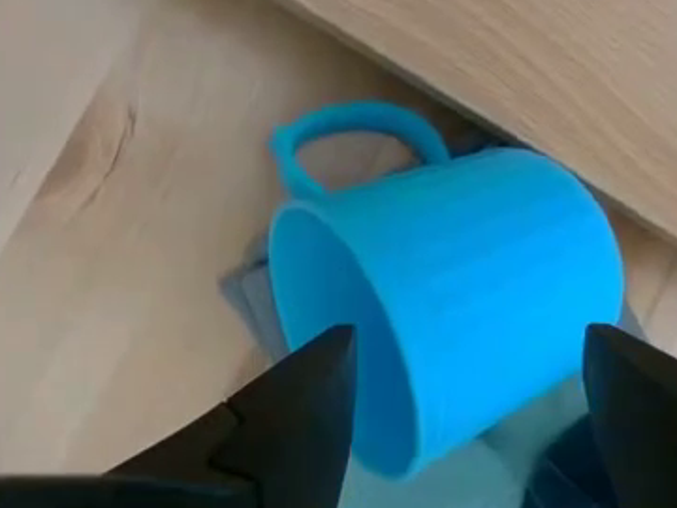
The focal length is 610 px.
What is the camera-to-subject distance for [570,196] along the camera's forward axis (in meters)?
0.18

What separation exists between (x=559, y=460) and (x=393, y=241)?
154 mm

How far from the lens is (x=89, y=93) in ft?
0.67

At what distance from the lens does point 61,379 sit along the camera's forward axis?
0.709ft

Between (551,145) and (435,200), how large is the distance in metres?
0.06

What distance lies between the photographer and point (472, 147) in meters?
0.24

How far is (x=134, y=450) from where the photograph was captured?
22.7cm

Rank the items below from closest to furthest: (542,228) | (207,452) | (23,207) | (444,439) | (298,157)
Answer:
(207,452)
(444,439)
(542,228)
(23,207)
(298,157)

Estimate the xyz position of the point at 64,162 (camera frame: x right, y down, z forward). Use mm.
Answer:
(-85, -29, 206)

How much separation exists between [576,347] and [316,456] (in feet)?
0.40

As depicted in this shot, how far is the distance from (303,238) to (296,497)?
4.47 inches

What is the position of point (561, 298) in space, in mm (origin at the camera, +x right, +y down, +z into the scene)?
(64, 13, 170)

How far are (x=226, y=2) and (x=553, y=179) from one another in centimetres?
12.4

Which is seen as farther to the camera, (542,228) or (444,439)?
(542,228)

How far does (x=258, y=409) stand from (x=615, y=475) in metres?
0.06

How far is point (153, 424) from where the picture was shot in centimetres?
22.7

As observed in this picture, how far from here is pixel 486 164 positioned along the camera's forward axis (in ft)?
0.62

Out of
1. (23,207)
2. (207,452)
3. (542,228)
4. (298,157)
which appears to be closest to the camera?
(207,452)

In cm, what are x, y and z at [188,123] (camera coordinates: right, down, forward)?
(-4.9, -4.4, 21.4)

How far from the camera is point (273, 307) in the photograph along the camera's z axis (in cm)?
22.7

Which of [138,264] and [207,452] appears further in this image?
[138,264]

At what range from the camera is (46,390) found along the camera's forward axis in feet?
0.71

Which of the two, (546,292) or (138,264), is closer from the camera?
(546,292)
